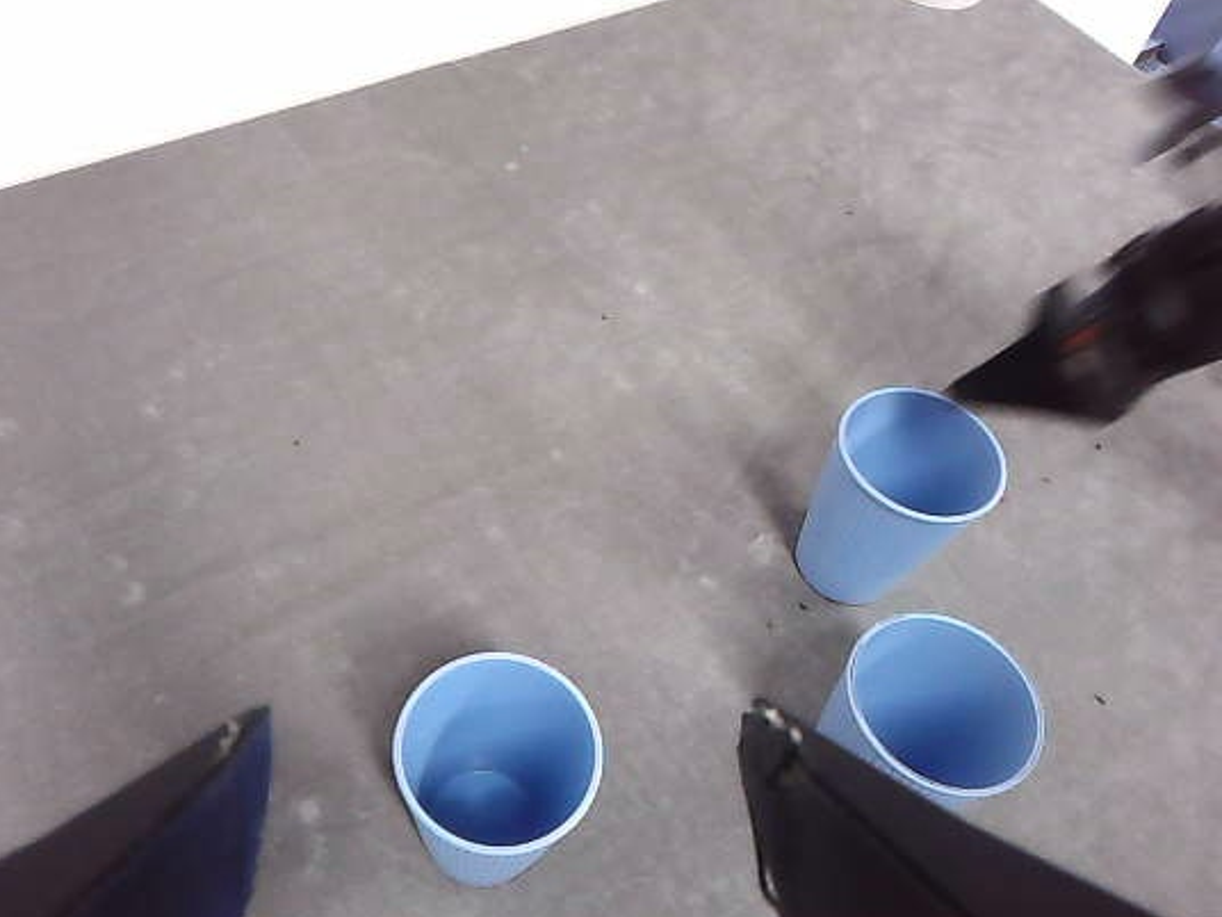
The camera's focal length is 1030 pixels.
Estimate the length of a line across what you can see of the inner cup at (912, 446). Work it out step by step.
Physical size: about 8.2 cm
Edges: (851, 408), (996, 499)
Size in the image = sqrt((996 - 851)^2 + (499 - 408)^2) = 171 px
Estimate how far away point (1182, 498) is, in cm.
65.6
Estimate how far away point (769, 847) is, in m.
0.121
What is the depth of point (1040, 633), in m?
0.592
